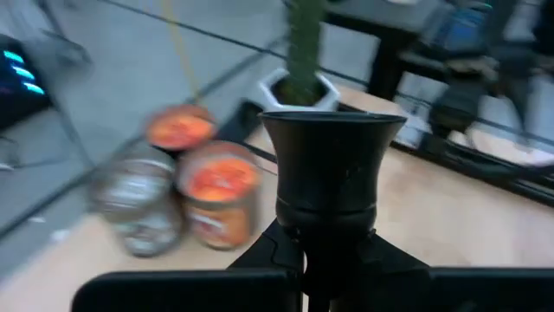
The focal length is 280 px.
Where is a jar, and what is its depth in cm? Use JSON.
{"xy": [133, 198], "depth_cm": 24.3}
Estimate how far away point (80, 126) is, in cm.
191.6
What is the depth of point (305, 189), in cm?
7.8
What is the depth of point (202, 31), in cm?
309.5
